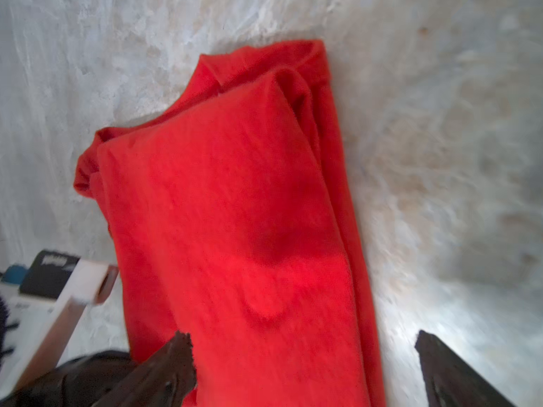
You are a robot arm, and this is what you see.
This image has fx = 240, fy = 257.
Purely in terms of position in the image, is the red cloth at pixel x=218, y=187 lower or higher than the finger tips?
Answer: Higher.
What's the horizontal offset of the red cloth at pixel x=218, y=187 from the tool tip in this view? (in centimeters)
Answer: left by 4.9
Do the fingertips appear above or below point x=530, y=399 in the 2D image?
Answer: Above.
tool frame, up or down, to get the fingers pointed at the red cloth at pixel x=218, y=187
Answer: up
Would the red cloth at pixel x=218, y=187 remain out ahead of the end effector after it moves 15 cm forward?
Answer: No.
